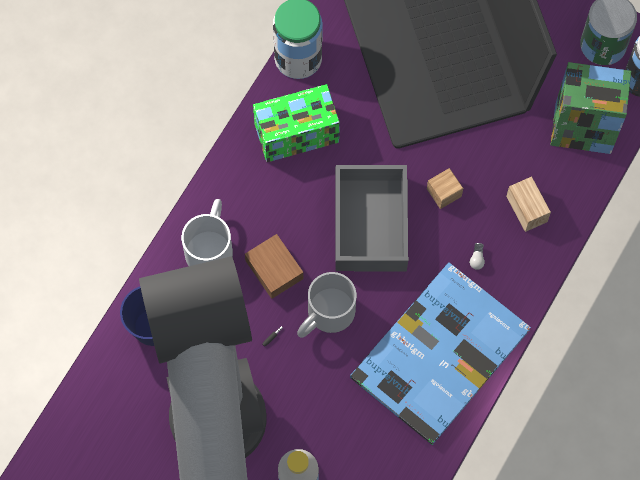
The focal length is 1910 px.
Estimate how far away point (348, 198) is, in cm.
294.9
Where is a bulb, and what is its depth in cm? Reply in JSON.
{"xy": [477, 257], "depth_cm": 289.8}
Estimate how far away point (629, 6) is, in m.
2.938
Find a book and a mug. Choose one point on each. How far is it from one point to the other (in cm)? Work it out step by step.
Book: at (440, 353), depth ≈ 285.4 cm
Mug: at (329, 304), depth ≈ 289.2 cm
Difference in the image plane ≈ 18.1 cm
Depth difference = 289.2 - 285.4 = 3.8 cm
Straight-line distance = √(difference in the image plane² + depth difference²) = √(18.1² + 3.8²) = 18.5 cm
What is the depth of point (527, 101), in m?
2.966
